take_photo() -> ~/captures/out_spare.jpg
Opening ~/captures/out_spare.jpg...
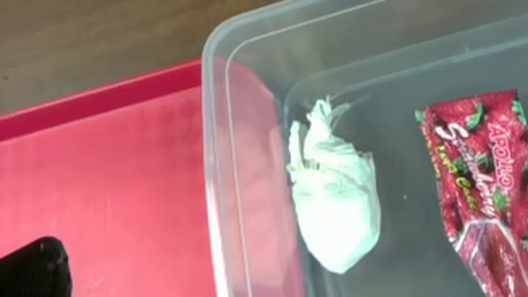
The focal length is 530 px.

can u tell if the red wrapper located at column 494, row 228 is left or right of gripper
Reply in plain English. For alignment with the red wrapper located at column 494, row 228, the direction of travel is right.
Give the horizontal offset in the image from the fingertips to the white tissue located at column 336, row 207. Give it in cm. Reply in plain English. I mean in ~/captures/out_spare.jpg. Taken left-right from the claw, the white tissue located at column 336, row 207 is located 0.8 cm right.
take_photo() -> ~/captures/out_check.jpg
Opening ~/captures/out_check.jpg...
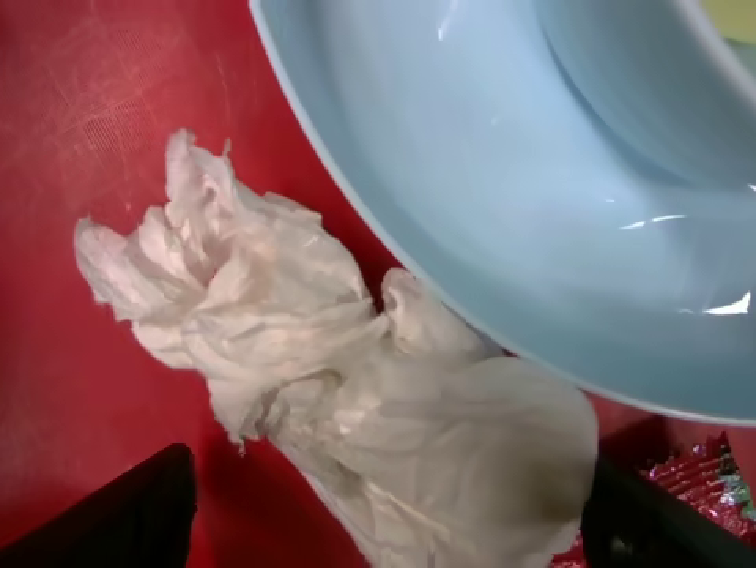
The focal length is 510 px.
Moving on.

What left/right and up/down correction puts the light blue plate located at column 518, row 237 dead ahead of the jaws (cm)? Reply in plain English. Aligning the claw with the light blue plate located at column 518, row 237 in the tool frame takes 2.6 cm right and 3.8 cm up.
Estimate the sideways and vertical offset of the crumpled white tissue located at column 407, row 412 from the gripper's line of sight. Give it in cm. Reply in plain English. You point straight at the crumpled white tissue located at column 407, row 412 after moving 0.4 cm right and 1.5 cm up.
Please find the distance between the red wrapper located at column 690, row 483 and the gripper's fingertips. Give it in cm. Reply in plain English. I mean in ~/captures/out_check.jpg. From the fingertips, the distance to the red wrapper located at column 690, row 483 comes to 6.8 cm.
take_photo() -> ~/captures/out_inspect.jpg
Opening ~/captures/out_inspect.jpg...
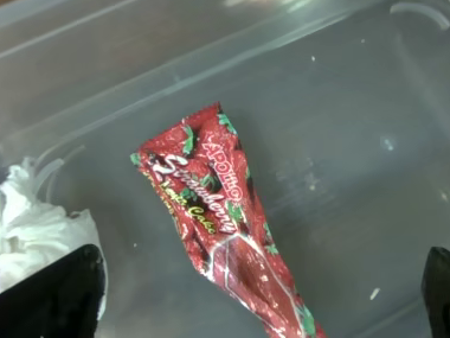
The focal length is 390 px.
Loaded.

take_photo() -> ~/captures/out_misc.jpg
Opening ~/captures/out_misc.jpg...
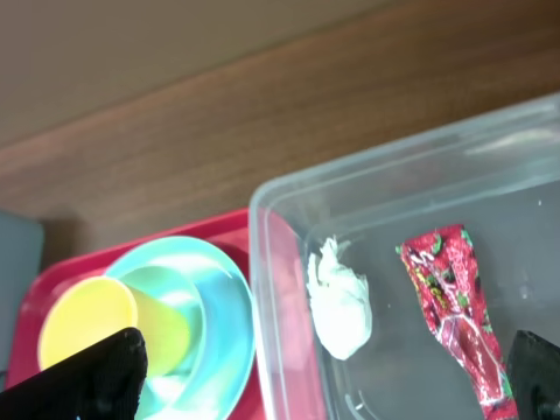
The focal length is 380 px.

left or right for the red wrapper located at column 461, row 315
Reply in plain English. Horizontally, the red wrapper located at column 461, row 315 is offset from the gripper to the right.
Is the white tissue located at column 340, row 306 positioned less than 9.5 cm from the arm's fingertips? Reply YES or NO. NO
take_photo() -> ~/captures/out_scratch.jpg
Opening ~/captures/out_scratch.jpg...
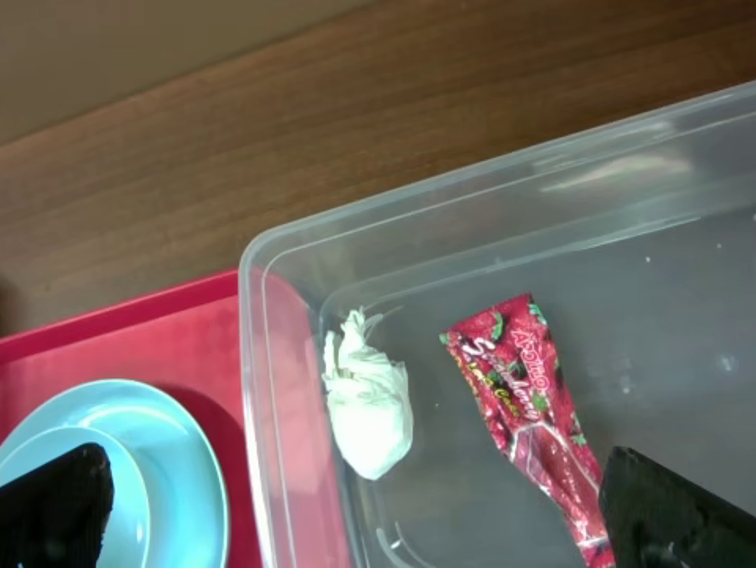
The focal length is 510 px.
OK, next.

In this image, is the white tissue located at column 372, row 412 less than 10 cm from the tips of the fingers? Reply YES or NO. NO
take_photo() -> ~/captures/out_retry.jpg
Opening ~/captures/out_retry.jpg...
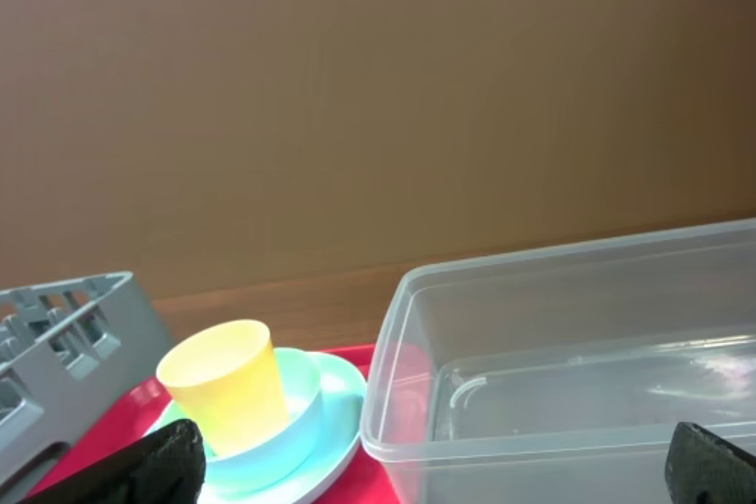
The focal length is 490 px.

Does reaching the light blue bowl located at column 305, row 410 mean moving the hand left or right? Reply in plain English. Relative to my fingers, the light blue bowl located at column 305, row 410 is on my left.
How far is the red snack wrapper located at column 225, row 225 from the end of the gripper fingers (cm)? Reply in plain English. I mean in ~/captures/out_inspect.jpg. Straight-line range from the fingertips to the red snack wrapper located at column 225, row 225: 10.7 cm.
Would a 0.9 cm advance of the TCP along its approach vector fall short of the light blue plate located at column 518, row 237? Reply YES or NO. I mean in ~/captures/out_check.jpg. YES
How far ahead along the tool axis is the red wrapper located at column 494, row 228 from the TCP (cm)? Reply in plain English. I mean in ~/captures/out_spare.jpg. Projected onto the approach axis, the distance from the fingertips to the red wrapper located at column 494, row 228 comes to 13.4 cm.
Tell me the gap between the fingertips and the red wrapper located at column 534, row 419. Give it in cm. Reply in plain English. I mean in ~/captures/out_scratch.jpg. The Euclidean distance from the gripper fingertips to the red wrapper located at column 534, row 419 is 19.4 cm.
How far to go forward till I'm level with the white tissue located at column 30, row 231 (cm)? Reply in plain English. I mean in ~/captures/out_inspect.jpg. Measured along the approach axis, the fingertips are short of the white tissue located at column 30, row 231 by 6.8 cm.
